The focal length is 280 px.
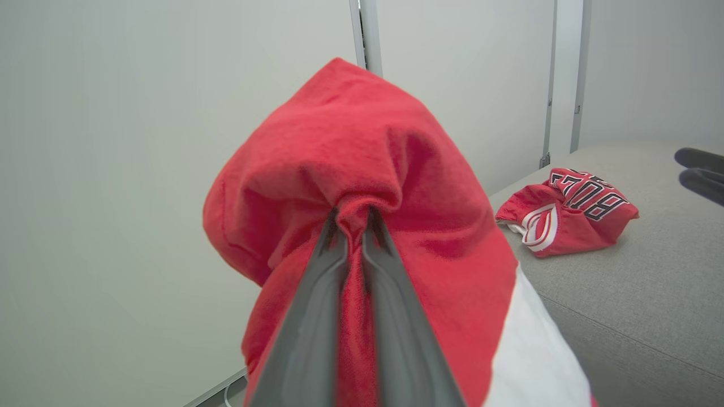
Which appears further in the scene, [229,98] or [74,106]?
[229,98]

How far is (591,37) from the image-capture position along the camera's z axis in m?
1.046

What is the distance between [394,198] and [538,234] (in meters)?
0.470

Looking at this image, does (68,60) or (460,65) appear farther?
(460,65)

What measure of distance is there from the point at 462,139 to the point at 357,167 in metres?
0.984

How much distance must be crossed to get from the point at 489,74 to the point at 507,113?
20.0 centimetres

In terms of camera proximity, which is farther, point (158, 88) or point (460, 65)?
point (460, 65)

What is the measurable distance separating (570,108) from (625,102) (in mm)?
195

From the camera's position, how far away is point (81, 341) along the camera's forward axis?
1.538 feet

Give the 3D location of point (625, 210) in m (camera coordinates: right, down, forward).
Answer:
(0.393, 0.023, 0.399)

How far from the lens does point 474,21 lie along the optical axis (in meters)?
0.885

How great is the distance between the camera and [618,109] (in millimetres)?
1052

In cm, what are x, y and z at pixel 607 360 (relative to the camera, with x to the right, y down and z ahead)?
(31.1, 21.0, 33.4)

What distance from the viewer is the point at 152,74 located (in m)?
0.458

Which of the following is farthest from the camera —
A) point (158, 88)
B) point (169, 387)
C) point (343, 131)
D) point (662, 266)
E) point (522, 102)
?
point (522, 102)

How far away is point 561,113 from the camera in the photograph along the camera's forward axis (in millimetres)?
1233

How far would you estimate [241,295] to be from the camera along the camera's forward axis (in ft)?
2.089

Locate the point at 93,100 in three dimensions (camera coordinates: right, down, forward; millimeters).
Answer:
(-427, -151, 420)

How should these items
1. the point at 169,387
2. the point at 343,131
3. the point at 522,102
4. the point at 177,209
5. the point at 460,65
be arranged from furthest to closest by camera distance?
the point at 522,102, the point at 460,65, the point at 169,387, the point at 177,209, the point at 343,131

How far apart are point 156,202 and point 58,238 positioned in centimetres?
15.0

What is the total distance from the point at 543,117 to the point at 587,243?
104.7 cm

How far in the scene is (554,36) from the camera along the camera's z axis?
1.170 meters

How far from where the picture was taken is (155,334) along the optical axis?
0.544m
